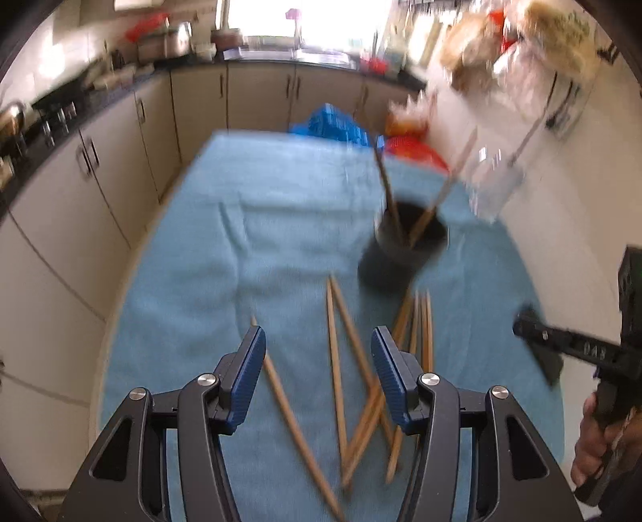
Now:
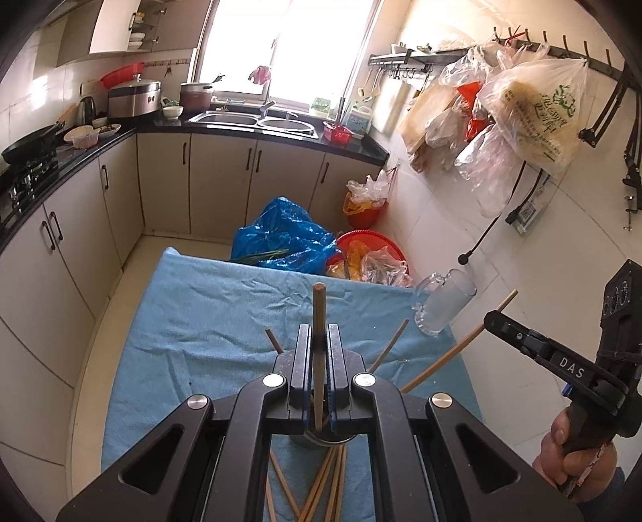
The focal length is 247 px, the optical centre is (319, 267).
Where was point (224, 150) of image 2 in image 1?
[262, 78]
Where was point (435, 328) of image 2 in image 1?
[489, 214]
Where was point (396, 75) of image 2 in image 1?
[427, 11]
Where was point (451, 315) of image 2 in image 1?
[504, 198]
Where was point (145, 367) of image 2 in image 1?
[194, 216]
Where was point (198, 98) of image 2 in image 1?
[230, 40]
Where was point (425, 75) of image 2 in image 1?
[456, 9]
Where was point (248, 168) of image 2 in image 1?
[287, 95]
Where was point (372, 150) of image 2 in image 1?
[409, 79]
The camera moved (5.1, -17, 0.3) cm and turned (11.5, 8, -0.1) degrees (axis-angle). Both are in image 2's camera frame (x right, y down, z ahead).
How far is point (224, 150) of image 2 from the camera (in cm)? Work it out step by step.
Same point in image 1: (262, 78)
Lens distortion: too large to triangulate
Depth ~ 112.5 cm
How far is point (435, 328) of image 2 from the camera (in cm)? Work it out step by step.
Same point in image 1: (489, 214)
Lens distortion: too large to triangulate
Depth ~ 52.2 cm
